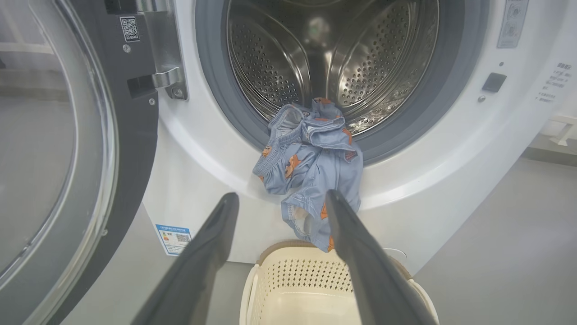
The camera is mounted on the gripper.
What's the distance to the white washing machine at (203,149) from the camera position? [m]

0.342 m

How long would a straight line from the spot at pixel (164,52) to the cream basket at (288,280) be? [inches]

18.8 in

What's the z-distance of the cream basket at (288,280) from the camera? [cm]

49.4 cm

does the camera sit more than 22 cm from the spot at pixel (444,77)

yes

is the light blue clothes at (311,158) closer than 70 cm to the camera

yes

